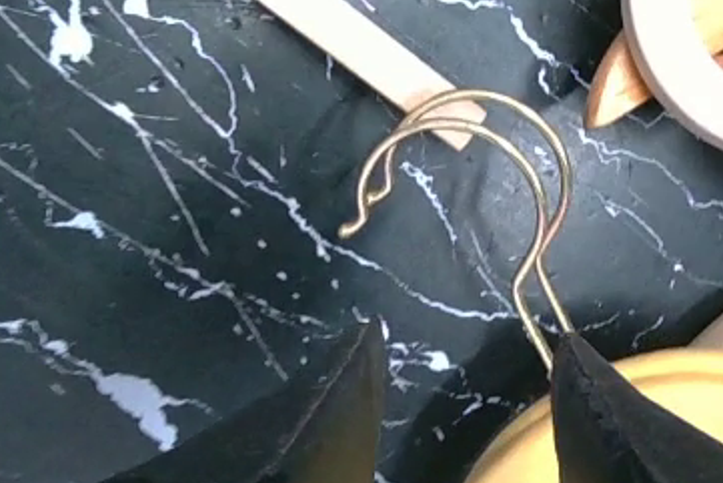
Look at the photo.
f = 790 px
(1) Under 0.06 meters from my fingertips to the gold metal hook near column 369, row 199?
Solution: no
